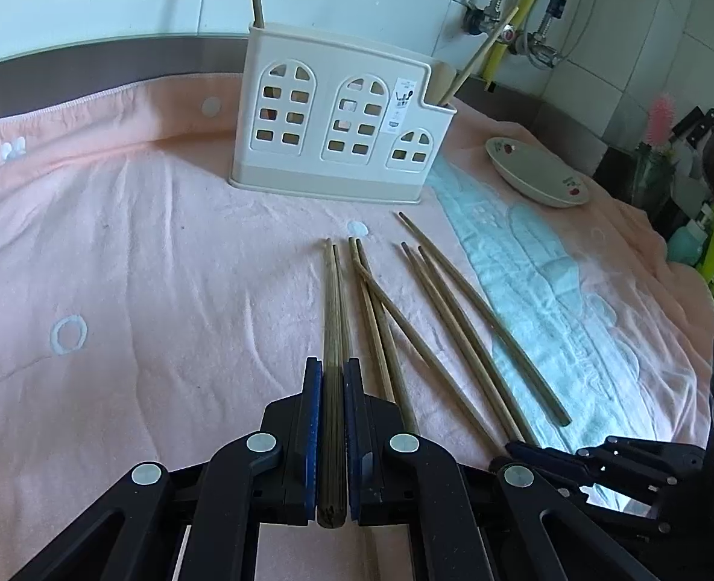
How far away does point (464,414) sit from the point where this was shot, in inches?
8.4 in
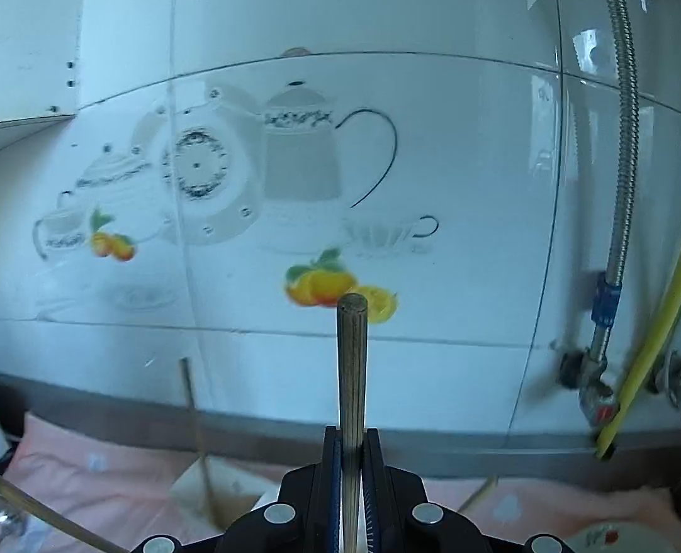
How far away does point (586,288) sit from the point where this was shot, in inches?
11.8 in
